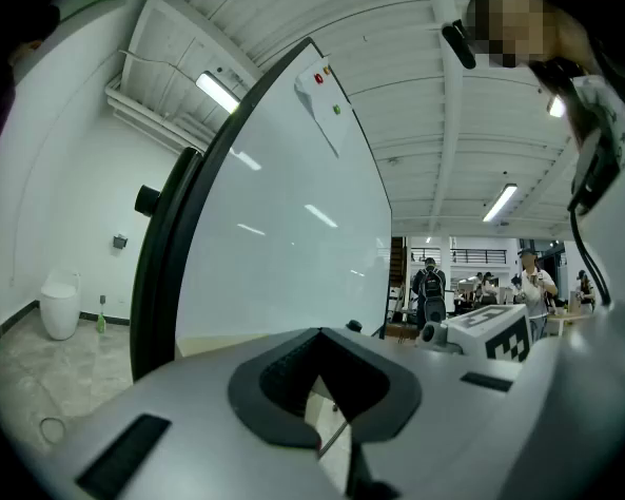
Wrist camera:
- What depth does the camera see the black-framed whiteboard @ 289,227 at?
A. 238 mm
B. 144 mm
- A
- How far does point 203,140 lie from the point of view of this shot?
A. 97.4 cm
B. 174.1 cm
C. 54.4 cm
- B
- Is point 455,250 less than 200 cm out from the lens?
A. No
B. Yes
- A
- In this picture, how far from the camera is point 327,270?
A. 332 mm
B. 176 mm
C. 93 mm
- A
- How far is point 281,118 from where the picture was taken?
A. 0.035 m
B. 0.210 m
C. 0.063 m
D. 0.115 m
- B
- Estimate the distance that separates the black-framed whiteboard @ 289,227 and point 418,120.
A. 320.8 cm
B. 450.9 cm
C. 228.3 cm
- C
